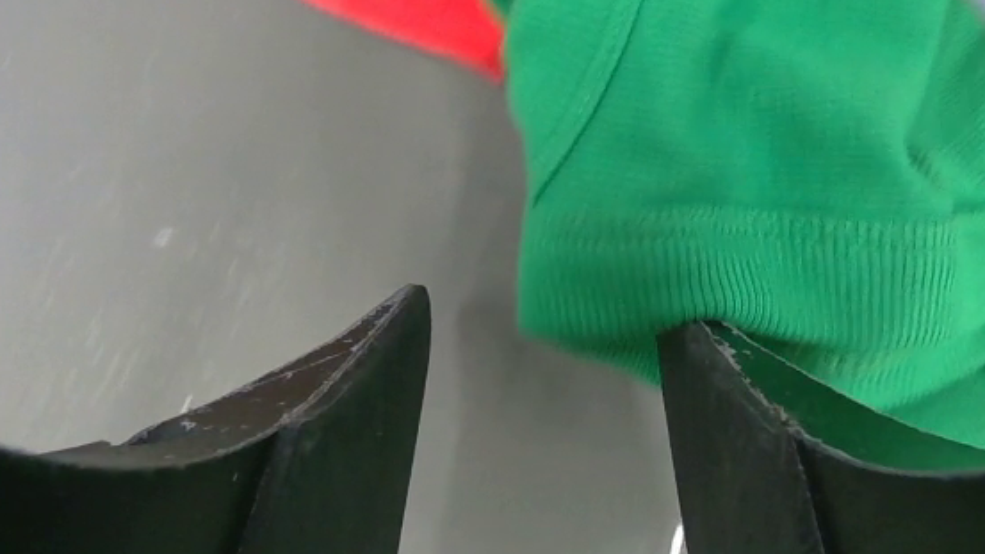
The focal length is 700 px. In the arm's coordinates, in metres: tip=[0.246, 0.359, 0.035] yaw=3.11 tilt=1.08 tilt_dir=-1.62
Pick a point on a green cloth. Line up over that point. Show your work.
Green cloth: pixel (784, 138)
Spot straight below the gripper: (543, 300)
Error right in the picture ≈ 0.046 m
Error up in the picture ≈ 0.029 m
Picture right, in the arm's axes = (cos(yaw), sin(yaw)) = (cos(3.11), sin(3.11)) = (-1.000, 0.032)
Picture up, in the arm's axes = (-sin(yaw), cos(yaw)) = (-0.032, -1.000)
Move = error right × picture right + error up × picture up = 0.046 × (-1.000, 0.032) + 0.029 × (-0.032, -1.000) = (-0.047, -0.028) m
Goal = tip + move = (0.246, 0.359) + (-0.047, -0.028) = (0.199, 0.331) m
Distance to move = √((-0.047)² + (-0.028)²) = 0.055 m
Lined up already (within 0.02 m)? 0.055 ≥ 0.02, so no
